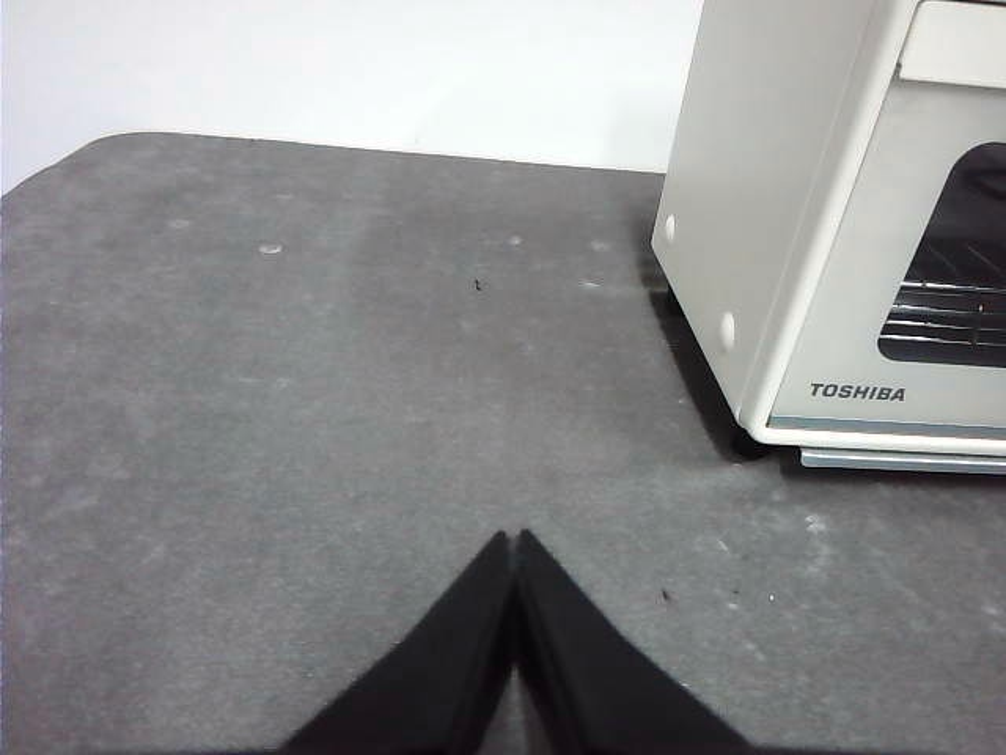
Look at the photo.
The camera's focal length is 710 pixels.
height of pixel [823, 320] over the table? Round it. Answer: Approximately 0.09 m.
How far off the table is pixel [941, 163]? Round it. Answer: Approximately 0.15 m.
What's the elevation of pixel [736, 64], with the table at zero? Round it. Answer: Approximately 0.16 m.
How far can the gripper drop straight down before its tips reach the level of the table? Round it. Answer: Approximately 0.12 m.
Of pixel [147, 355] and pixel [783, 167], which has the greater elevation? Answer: Pixel [783, 167].
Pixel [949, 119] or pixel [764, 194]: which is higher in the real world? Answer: Pixel [949, 119].
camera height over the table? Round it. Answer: Approximately 0.21 m.
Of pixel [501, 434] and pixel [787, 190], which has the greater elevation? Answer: Pixel [787, 190].
